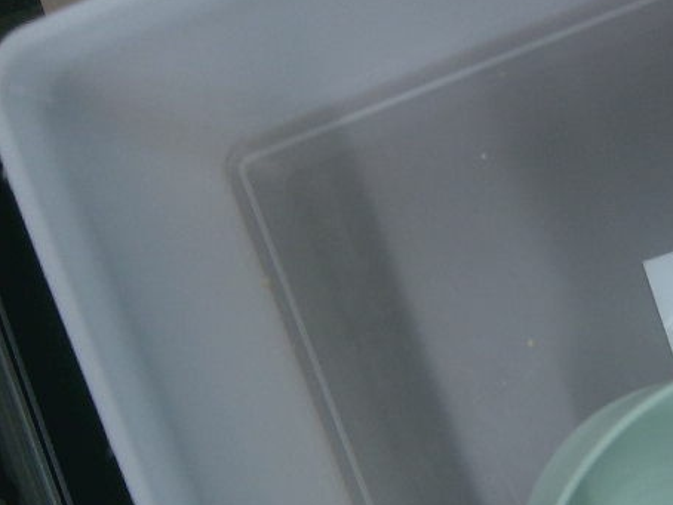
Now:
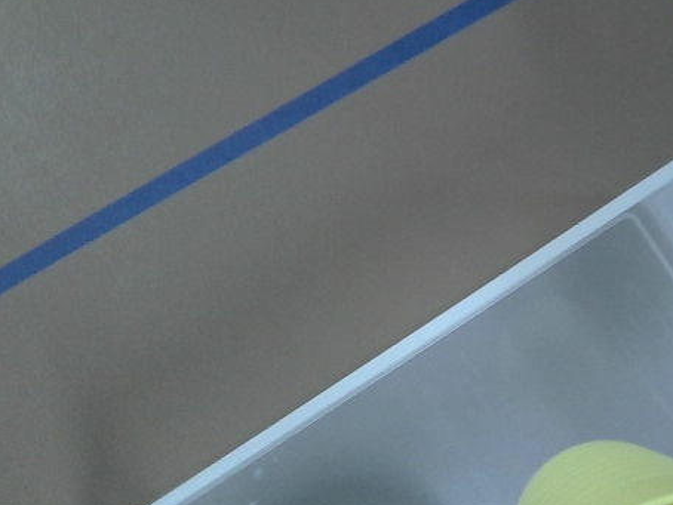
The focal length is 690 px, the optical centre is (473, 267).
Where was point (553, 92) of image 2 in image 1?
out of view
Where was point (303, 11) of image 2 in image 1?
out of view
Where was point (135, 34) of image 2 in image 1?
out of view
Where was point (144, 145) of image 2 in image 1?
out of view
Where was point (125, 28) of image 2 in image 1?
out of view
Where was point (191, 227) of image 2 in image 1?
out of view
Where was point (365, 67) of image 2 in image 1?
out of view
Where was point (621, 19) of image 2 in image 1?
out of view
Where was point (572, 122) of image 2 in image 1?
out of view
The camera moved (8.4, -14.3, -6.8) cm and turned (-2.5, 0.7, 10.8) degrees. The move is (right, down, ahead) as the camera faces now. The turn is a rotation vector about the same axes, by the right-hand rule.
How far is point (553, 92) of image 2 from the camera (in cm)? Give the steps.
In image 1: out of view, so can't triangulate
Estimated depth: about 29.6 cm
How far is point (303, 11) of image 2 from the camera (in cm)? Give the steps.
In image 1: out of view, so can't triangulate
Estimated depth: about 29.5 cm
